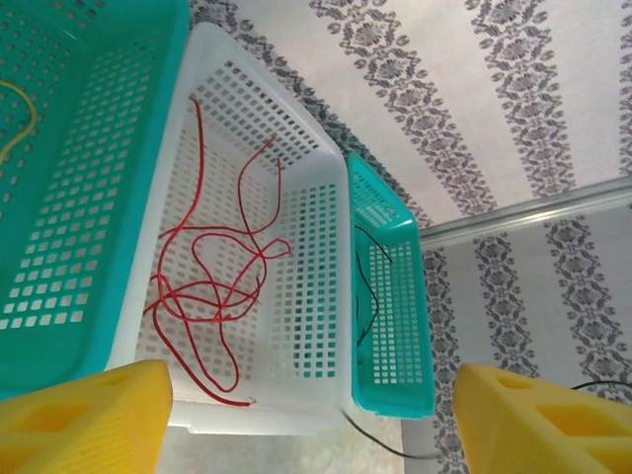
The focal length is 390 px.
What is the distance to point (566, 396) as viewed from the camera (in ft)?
0.24

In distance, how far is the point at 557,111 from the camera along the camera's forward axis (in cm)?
54.3

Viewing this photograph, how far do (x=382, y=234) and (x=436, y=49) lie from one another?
0.36 meters

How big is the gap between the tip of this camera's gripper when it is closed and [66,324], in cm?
19.1

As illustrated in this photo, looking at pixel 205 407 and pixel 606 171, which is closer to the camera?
pixel 205 407

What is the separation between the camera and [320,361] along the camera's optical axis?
0.43 m

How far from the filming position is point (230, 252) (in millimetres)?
451

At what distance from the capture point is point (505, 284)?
30.11 inches

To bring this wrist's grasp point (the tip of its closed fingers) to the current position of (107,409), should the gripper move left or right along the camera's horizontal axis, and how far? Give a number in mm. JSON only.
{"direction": "left", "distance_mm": 37}

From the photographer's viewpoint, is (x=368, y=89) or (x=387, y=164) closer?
(x=368, y=89)

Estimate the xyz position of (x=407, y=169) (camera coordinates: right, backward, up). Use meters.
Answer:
(0.170, -0.677, 0.123)

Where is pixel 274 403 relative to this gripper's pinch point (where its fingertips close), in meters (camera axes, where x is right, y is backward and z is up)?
(-0.040, -0.337, -0.147)

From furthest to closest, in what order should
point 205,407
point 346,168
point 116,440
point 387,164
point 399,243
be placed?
point 399,243, point 387,164, point 346,168, point 205,407, point 116,440

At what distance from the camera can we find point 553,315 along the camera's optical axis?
699mm

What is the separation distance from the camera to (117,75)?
0.32 metres

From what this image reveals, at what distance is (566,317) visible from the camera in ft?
2.25

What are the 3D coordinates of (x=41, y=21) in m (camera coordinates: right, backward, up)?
(-0.228, -0.327, 0.186)

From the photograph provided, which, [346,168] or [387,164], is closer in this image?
[346,168]

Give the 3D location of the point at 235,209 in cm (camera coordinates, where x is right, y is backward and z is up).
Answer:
(-9.0, -47.5, 3.7)

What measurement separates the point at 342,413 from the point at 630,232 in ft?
2.05

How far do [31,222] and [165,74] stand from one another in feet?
0.49

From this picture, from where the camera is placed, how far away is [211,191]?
1.475 feet

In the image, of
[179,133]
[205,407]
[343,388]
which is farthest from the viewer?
[343,388]

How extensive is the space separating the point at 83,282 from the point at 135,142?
0.10m

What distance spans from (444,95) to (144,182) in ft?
1.39

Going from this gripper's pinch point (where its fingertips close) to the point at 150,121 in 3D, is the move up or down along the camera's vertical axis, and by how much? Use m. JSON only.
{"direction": "up", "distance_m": 0.119}

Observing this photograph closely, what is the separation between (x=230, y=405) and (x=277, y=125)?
1.050 ft
